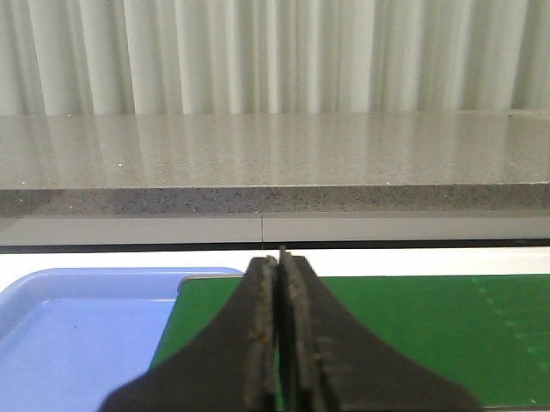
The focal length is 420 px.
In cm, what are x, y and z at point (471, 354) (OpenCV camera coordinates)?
(13.6, 11.6, 29.6)

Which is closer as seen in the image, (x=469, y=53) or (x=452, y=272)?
(x=452, y=272)

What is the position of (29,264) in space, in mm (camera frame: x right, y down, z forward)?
(-332, 105, 573)

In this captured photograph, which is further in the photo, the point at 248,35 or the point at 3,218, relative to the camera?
the point at 248,35

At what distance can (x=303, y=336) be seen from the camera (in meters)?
0.080

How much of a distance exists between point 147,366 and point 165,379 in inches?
14.39

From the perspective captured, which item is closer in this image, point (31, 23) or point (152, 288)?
point (152, 288)

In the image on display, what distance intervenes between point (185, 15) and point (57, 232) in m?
0.645

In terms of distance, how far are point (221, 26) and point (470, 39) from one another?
23.51 inches

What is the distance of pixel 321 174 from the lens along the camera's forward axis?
608 mm

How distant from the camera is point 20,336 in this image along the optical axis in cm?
43.0

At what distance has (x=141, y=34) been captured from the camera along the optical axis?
1039 millimetres

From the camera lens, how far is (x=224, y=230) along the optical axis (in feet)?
1.966

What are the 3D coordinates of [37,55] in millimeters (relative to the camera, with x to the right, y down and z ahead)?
(-594, -328, 1059)

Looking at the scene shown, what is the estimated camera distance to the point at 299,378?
0.075 meters

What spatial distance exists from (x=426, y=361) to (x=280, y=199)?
314 millimetres

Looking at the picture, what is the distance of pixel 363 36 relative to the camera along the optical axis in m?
1.005

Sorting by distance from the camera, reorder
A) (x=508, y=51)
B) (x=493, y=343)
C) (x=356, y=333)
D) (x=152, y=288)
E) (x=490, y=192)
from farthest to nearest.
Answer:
(x=508, y=51)
(x=490, y=192)
(x=152, y=288)
(x=493, y=343)
(x=356, y=333)

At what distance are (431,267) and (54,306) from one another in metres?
0.451

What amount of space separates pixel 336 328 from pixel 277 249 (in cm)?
53.4

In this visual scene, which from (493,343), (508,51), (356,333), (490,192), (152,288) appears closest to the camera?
(356,333)

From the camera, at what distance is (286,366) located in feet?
0.330

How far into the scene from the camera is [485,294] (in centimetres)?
36.3
